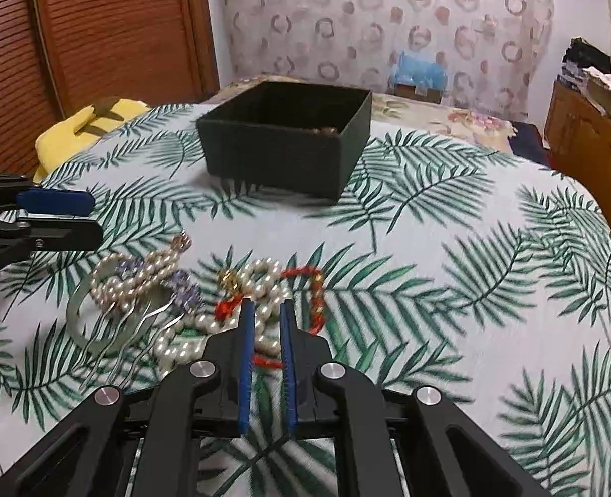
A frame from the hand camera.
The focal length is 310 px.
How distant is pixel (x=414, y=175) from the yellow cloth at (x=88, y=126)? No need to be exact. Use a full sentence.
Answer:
The yellow cloth at (x=88, y=126) and pixel (x=414, y=175) are 75 cm apart.
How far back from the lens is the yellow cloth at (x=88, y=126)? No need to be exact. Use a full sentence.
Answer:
The camera is separated from the yellow cloth at (x=88, y=126) by 58 cm.
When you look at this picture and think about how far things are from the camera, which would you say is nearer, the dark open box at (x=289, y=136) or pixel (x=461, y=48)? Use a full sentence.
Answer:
Comparing how far the dark open box at (x=289, y=136) and pixel (x=461, y=48) are from the camera, the nearer is the dark open box at (x=289, y=136).
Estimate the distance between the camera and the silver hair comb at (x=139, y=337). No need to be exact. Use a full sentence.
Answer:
Along the camera's viewing axis, the silver hair comb at (x=139, y=337) is 15 cm out.
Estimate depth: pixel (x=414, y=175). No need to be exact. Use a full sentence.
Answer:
The camera is separated from pixel (x=414, y=175) by 27 cm.
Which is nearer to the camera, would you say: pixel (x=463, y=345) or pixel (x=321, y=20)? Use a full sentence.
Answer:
Pixel (x=463, y=345) and pixel (x=321, y=20) differ in depth, and the closer of them is pixel (x=463, y=345).
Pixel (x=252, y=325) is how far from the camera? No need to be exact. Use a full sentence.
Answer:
The distance from the camera to pixel (x=252, y=325) is 10 cm.
